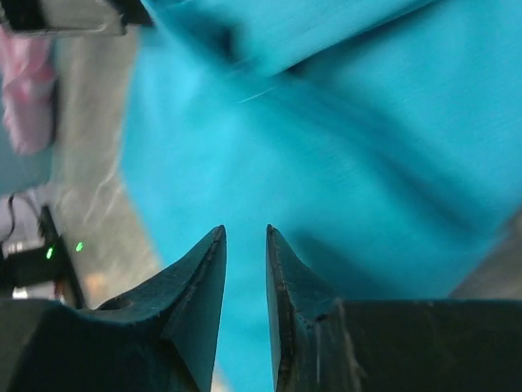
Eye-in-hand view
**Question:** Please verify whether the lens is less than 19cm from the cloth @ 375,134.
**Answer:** yes

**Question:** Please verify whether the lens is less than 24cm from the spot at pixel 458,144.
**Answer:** yes

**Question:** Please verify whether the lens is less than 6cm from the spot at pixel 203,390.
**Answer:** no

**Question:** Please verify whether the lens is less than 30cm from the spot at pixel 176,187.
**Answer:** yes

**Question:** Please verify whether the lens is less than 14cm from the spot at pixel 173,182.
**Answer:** no

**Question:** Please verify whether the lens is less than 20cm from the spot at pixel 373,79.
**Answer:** yes

